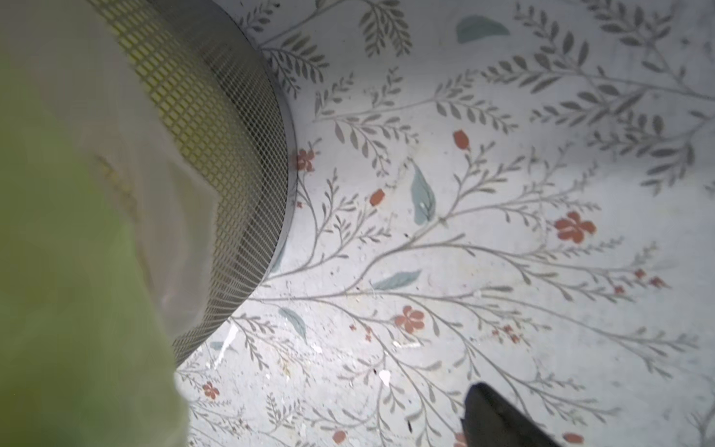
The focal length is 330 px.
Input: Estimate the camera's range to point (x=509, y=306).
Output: 19 cm.
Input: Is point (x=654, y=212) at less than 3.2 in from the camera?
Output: Nope.
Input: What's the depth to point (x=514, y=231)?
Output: 18 cm.
